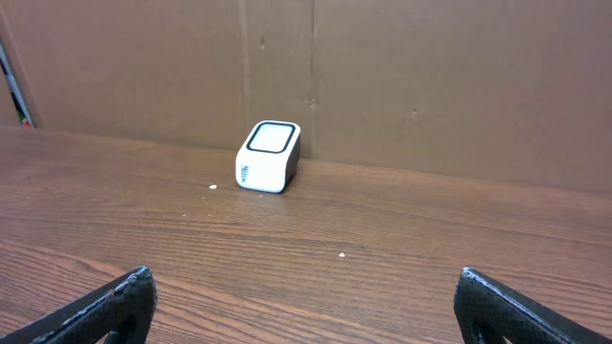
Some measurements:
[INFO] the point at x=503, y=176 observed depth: 56.8 centimeters
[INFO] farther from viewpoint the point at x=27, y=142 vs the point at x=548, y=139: the point at x=27, y=142
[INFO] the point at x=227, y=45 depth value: 61.8 centimeters
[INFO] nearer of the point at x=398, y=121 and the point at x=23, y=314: the point at x=23, y=314
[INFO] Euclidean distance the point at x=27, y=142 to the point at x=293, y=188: 68.6 centimeters
